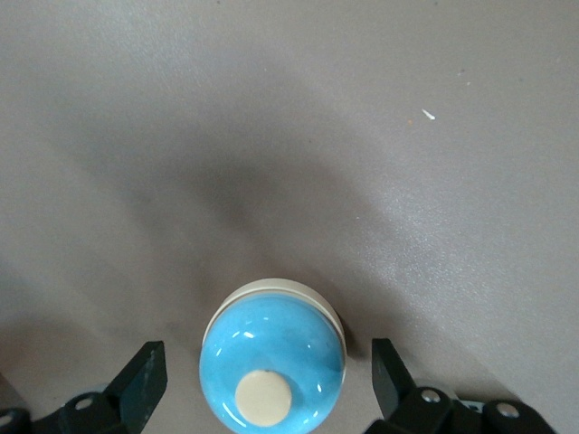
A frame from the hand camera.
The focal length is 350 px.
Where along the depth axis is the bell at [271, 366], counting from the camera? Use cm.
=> approximately 11.9cm
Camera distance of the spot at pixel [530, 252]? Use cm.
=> approximately 15.0cm
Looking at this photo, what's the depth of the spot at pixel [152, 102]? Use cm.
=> approximately 15.6cm
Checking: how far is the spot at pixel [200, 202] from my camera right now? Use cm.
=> approximately 15.8cm
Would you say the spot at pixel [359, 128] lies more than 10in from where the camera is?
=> no
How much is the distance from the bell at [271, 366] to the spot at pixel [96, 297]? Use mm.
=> approximately 97mm
